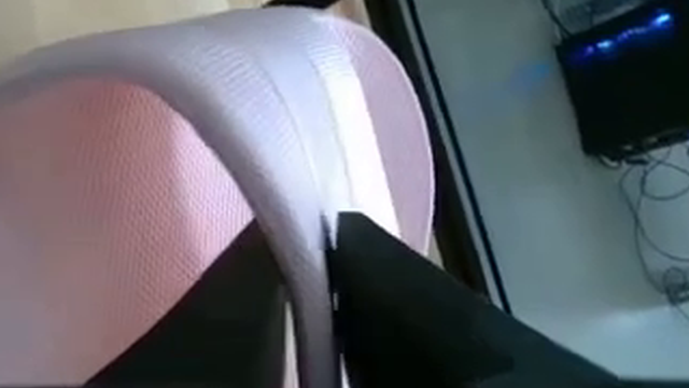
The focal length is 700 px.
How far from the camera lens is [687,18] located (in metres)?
2.500

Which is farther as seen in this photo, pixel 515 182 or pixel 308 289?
pixel 515 182

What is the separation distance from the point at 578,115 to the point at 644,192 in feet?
1.460

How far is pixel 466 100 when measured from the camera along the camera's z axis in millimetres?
2190

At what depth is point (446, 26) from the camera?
223.5 centimetres

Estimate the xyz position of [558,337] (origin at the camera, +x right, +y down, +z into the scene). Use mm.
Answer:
(611, 409, 2178)

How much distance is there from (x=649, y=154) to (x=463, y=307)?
291.2 centimetres

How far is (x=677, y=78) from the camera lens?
2508 millimetres

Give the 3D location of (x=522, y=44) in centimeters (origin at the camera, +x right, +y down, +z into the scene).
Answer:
(63.4, -54.5, 258.8)

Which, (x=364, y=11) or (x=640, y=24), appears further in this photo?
(x=640, y=24)

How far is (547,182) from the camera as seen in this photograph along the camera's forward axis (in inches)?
94.88

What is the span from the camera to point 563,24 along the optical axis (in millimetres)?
2892

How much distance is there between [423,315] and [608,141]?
2735 millimetres

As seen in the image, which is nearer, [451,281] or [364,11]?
[451,281]

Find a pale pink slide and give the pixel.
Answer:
[89,186]

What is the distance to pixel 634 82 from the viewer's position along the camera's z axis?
2.599 meters

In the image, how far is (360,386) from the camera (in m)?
0.093

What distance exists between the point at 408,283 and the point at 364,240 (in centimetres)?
1.5
